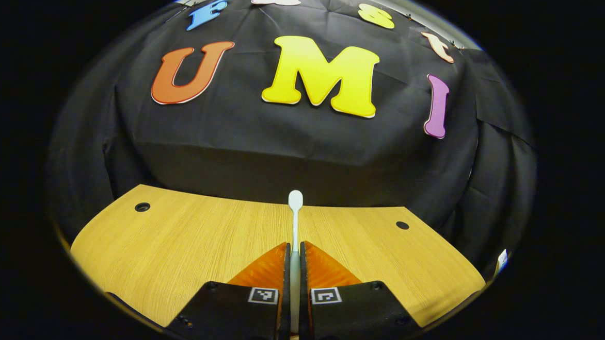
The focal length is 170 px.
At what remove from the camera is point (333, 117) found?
442 mm

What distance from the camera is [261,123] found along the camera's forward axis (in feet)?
1.37

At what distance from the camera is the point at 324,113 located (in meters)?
0.44

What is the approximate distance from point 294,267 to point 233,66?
537 mm

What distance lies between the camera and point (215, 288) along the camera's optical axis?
5.6 cm

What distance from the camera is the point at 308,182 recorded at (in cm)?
48.0

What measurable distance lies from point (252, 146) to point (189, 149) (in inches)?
7.58

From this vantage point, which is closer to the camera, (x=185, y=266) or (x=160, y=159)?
(x=185, y=266)

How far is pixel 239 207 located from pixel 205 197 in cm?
12.2

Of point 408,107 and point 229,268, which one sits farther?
point 408,107

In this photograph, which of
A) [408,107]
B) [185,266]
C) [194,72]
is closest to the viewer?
[185,266]

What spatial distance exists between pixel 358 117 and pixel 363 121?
22 mm

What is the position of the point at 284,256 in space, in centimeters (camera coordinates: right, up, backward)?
(-1.4, -7.7, -11.3)

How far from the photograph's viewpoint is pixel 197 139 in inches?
15.48

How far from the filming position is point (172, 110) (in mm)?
352

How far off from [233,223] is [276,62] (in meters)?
0.51

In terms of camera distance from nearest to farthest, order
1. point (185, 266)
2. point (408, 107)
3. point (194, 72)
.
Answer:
point (185, 266) → point (194, 72) → point (408, 107)

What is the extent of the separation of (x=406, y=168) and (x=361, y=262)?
0.42m

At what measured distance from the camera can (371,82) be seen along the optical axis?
42.7 cm

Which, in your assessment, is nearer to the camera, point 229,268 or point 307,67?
point 229,268

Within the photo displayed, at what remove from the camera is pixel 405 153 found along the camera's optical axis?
0.49 m

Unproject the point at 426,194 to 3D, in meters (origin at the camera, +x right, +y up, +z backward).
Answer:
(0.531, -0.109, -0.555)

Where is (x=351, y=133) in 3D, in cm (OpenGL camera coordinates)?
(14.5, 12.5, -46.2)
